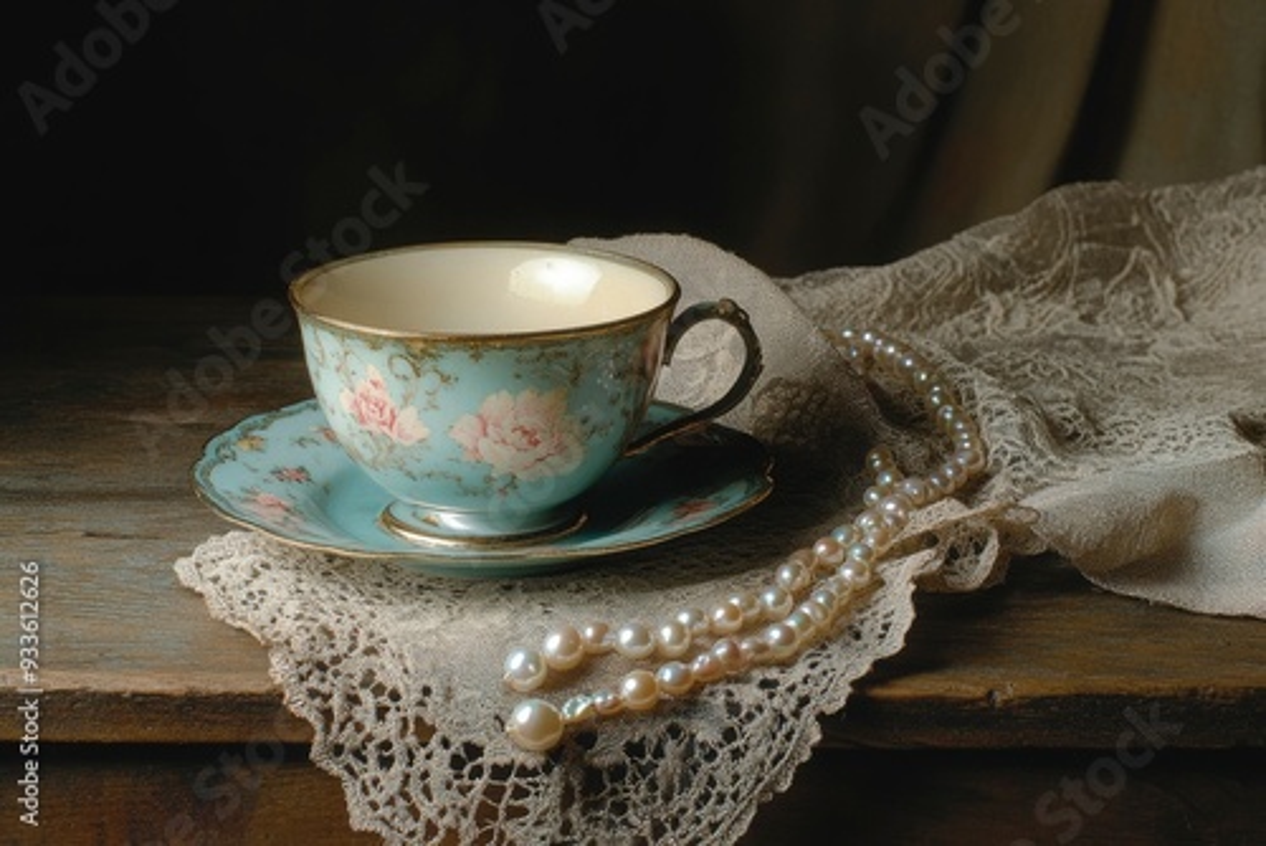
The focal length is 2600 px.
Q1. I need the actual distance from the teacup at <497, 378> to the blue saucer at <350, 507>, not the on-screen one. Report lengths in centimetres. Use a full sentence.
A1. The real-world distance between the teacup at <497, 378> and the blue saucer at <350, 507> is approximately 7.0 cm.

Q2. How wide should I open the fingers to get around the teacup handle at <733, 393>, in centimetres? Use a full sentence.
A2. Side to side, the width of the teacup handle at <733, 393> is about 2.5 cm.

Q3. Give an estimate of the overall length of the teacup at <497, 378>. Report lengths in centimetres. Use a full sentence.
A3. A ruler laid along the teacup at <497, 378> would read about 10.9 cm.

Q4. How far from the camera would you say the blue saucer at <350, 507> is, in centimetres? Use a full sentence.
A4. The camera is separated from the blue saucer at <350, 507> by 66.6 cm.

